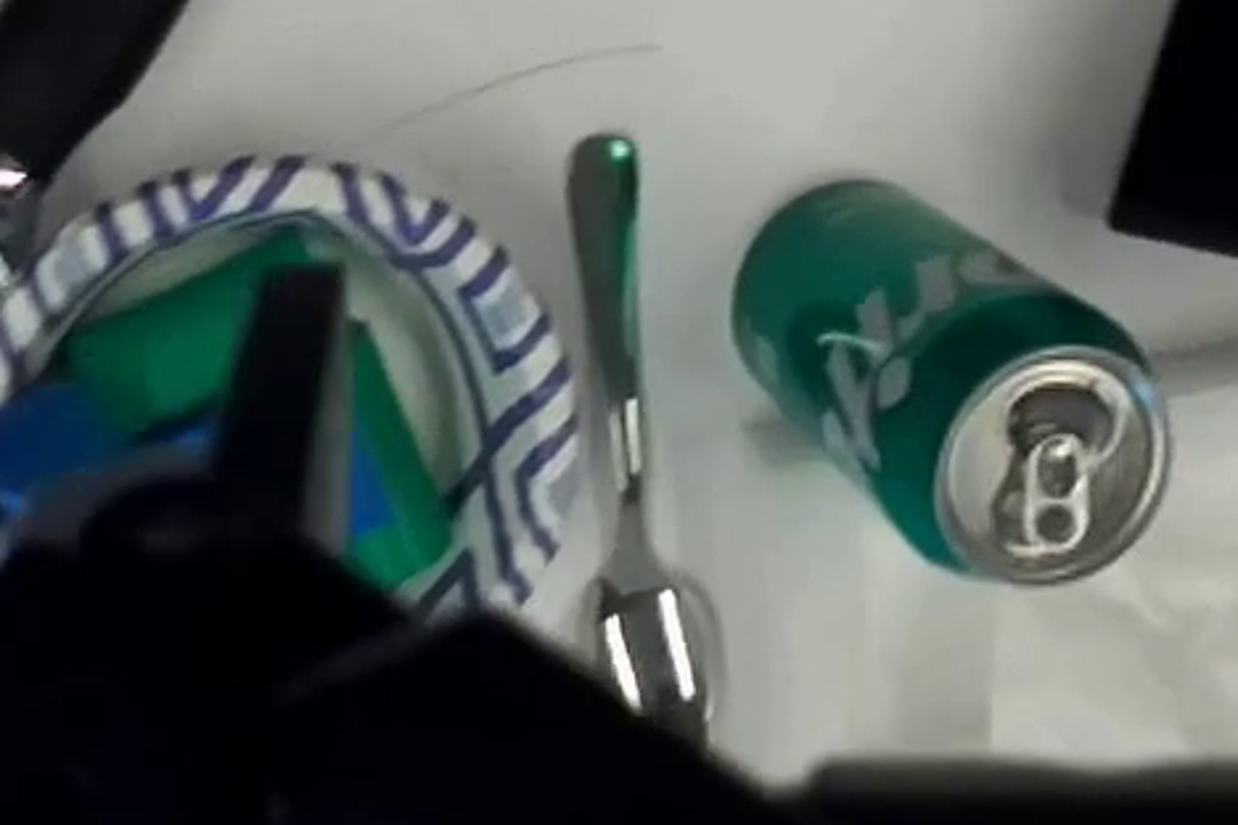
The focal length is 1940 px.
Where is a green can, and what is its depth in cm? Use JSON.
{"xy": [948, 382], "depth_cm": 40.2}
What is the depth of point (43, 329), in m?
0.433
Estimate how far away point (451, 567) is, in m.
0.472
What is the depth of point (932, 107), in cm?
50.5
